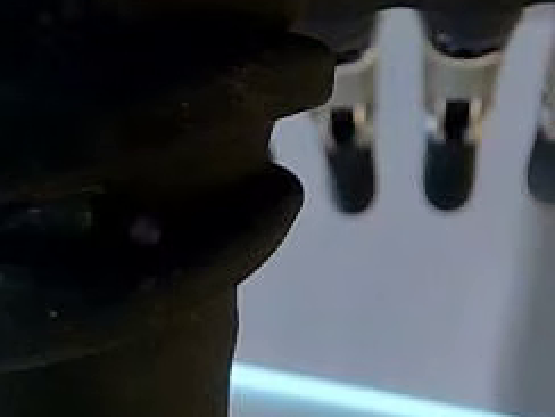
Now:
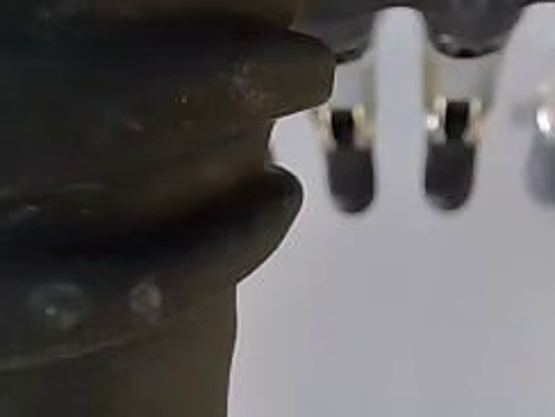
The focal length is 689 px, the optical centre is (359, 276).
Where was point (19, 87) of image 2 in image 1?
on the gripper
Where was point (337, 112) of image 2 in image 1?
on the gripper
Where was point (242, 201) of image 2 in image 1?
on the gripper
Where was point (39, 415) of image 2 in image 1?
on the gripper
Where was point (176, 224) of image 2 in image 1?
on the gripper
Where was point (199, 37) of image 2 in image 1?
on the gripper
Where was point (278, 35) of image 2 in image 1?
on the gripper
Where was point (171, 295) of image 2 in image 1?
on the gripper
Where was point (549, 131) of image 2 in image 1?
on the gripper
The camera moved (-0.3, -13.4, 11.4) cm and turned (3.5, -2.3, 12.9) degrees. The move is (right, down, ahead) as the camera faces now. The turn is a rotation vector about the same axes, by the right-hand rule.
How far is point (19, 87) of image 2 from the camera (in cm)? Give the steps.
Same point in image 1: it moves with the camera, so can't triangulate
Depth by eye ≈ 5.1 cm
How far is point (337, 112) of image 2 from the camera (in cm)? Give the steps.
Same point in image 1: it moves with the camera, so can't triangulate
Depth by eye ≈ 15.1 cm
